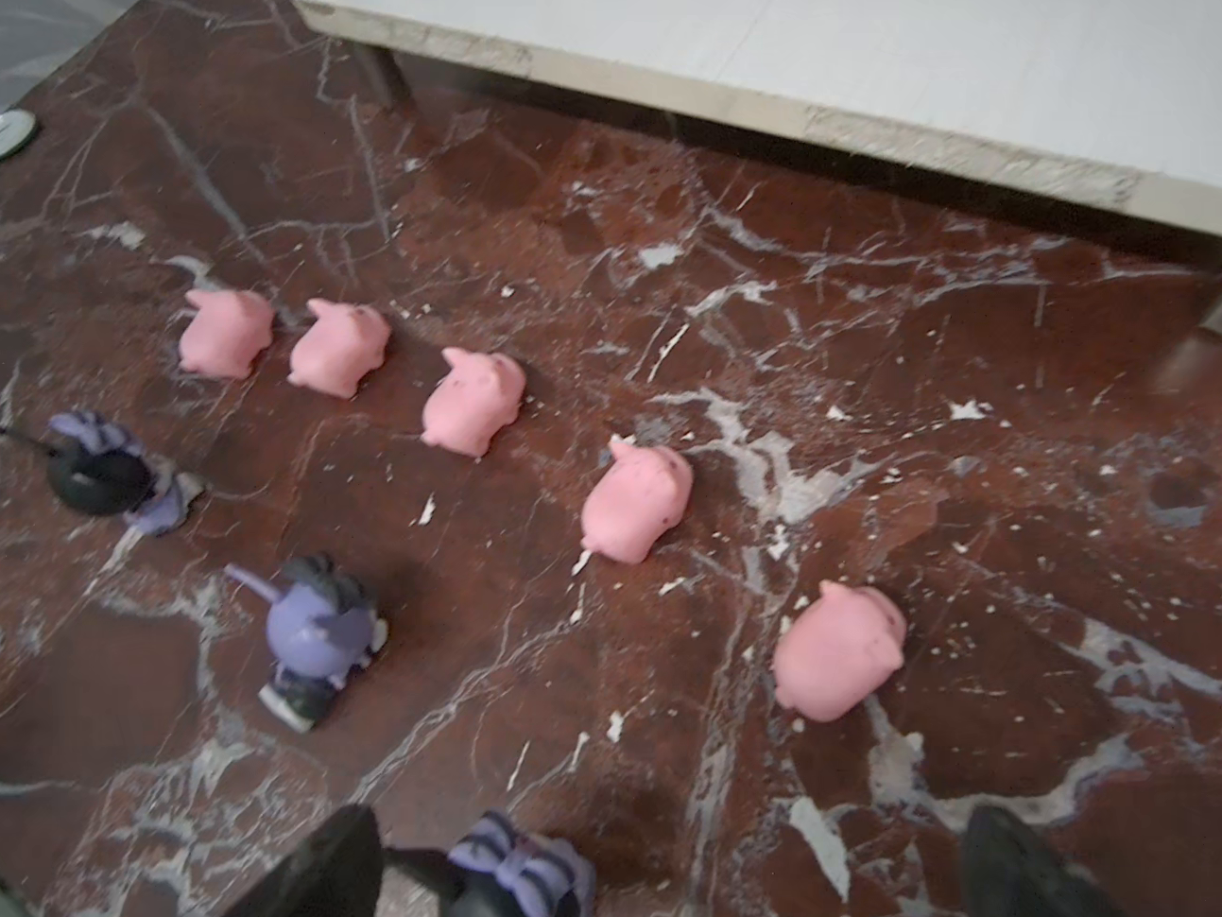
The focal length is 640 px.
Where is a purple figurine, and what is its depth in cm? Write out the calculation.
Location: (324, 625)
Edges: (295, 558), (334, 698)
Apparent size = √((334 - 295)² + (698 - 558)²) = 145 px
Actual size ≈ 5.1 cm
Depth = focal length × actual size / apparent size = 640 × 5.1 / 145 = 22.5 cm
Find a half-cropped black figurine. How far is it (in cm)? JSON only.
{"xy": [104, 472], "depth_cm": 25.5}
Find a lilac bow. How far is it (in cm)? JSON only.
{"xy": [539, 870], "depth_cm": 15.8}
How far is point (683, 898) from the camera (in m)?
0.198
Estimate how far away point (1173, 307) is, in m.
0.260
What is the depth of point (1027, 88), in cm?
23.5
